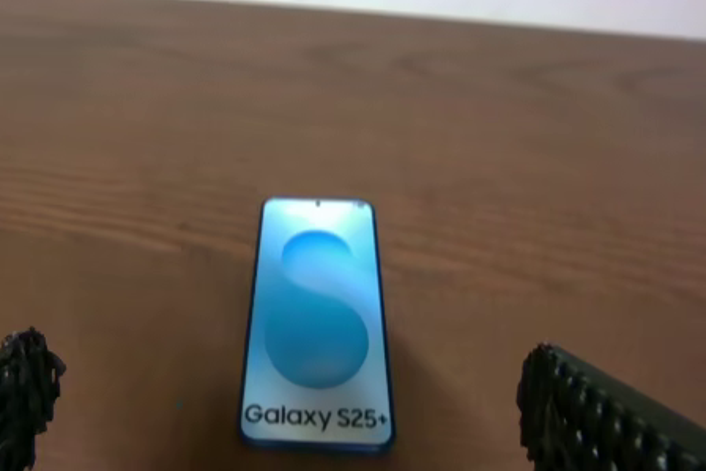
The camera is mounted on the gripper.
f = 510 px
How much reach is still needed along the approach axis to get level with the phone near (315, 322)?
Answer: Around 14.8 cm to go.
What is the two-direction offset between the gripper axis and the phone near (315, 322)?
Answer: Go 1.6 cm right and 11.3 cm down.
